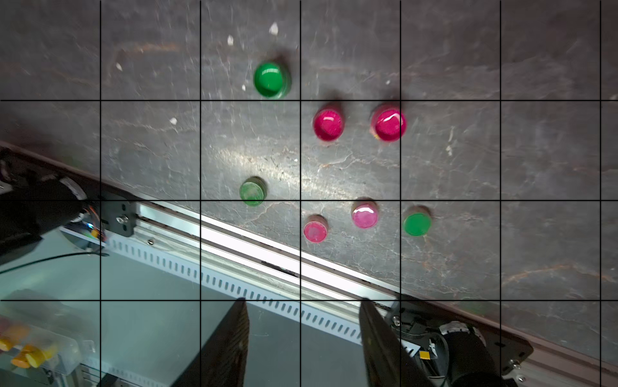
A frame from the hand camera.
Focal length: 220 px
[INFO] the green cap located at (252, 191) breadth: 3.8 centimetres
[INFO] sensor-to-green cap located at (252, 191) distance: 27.9 centimetres
